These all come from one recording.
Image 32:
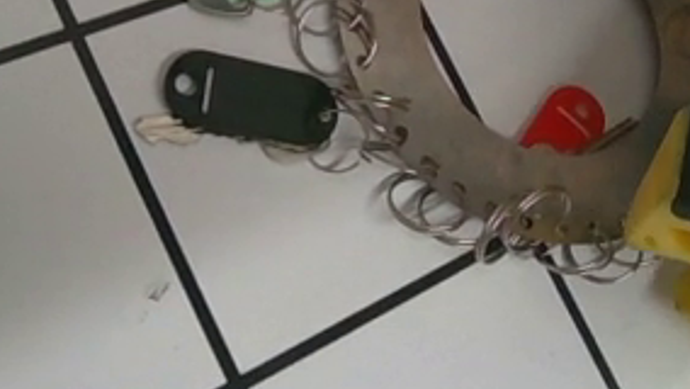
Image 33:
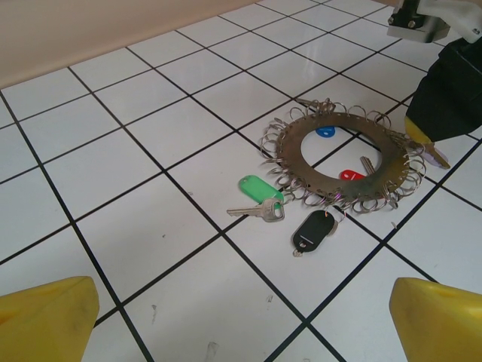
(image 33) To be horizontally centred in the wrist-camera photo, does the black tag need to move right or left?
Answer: Left
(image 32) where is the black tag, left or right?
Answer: Left
